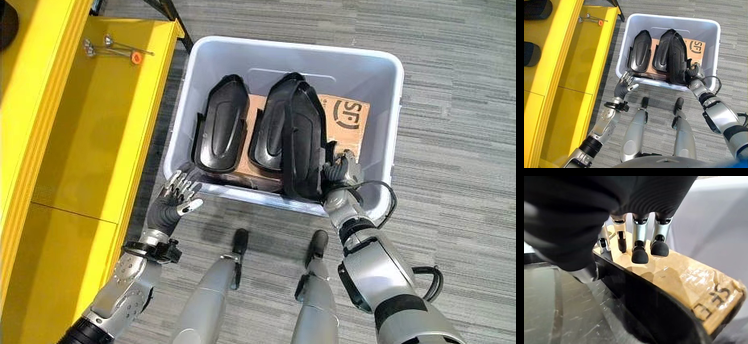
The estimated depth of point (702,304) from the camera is 9.4 cm.
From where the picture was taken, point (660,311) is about 8.1 cm away.
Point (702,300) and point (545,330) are 15.5 cm apart.
